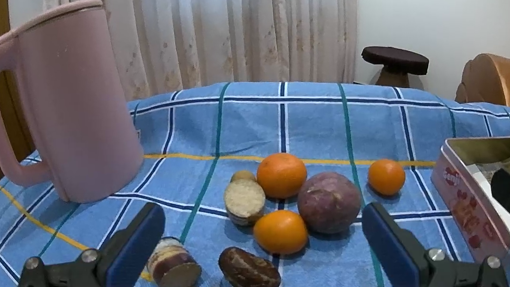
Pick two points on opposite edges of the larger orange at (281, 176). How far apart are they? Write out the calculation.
Physical span ≈ 4.4 cm
Edge pixels: (281, 153), (281, 199)
Span in the image = 199 - 153 = 46 px
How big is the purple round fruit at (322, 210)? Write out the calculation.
Physical span ≈ 4.9 cm
Edge pixels: (309, 229), (347, 177)
Span in the image = sqrt((347 - 309)^2 + (229 - 177)^2) = 64 px
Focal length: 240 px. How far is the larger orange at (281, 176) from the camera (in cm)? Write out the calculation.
Distance = focal length * physical span / span in the image = 240 * 4.4 / 46 = 23.0 cm
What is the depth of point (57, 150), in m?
0.184
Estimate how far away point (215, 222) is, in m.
0.199
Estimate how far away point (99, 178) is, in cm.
22.1
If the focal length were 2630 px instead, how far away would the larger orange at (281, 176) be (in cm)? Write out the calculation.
Distance = focal length * physical span / span in the image = 2630 * 4.4 / 46 = 251.6 cm
